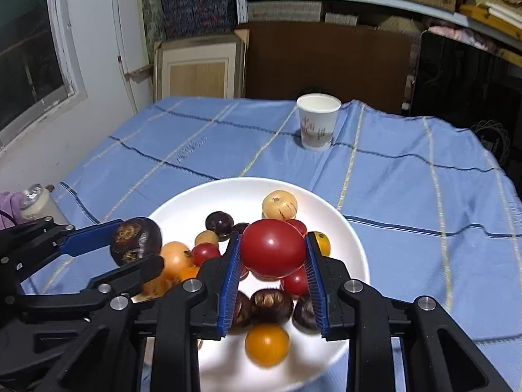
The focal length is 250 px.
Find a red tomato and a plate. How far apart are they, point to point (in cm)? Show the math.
Red tomato: at (273, 248), depth: about 10.5 cm
Plate: at (228, 375), depth: about 16.0 cm
Difference in the image plane: about 14.4 cm
Depth difference = 16.0 - 10.5 = 5.5 cm
Total distance = sqrt(difference in the image plane^2 + depth difference^2) = sqrt(14.4^2 + 5.5^2) = 15.4 cm
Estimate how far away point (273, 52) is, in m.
1.159
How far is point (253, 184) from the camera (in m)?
0.317
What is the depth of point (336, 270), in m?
0.090
